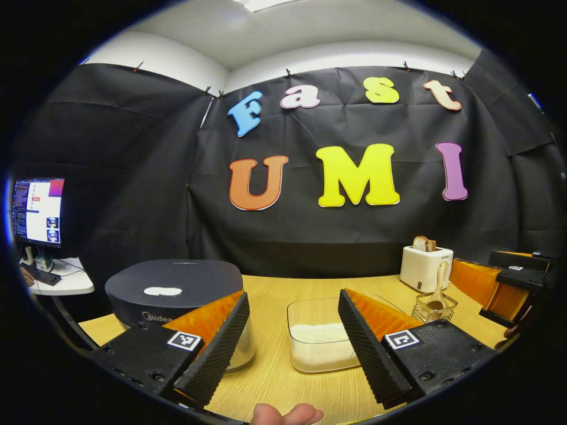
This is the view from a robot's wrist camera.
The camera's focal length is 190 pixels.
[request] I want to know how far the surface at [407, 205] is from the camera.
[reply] The estimated depth of the surface at [407, 205] from the camera is 0.595 m.
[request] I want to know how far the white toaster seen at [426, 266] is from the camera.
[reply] The estimated depth of the white toaster seen at [426, 266] from the camera is 0.425 m.
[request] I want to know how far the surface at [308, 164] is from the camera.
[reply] The estimated depth of the surface at [308, 164] from the camera is 0.779 m.
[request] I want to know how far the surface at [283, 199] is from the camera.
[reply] The estimated depth of the surface at [283, 199] from the camera is 0.803 m.
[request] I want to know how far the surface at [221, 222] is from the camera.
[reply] The estimated depth of the surface at [221, 222] from the camera is 0.877 m.
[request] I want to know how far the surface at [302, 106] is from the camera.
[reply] The estimated depth of the surface at [302, 106] from the camera is 0.801 m.
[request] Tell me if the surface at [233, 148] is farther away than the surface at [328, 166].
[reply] Yes
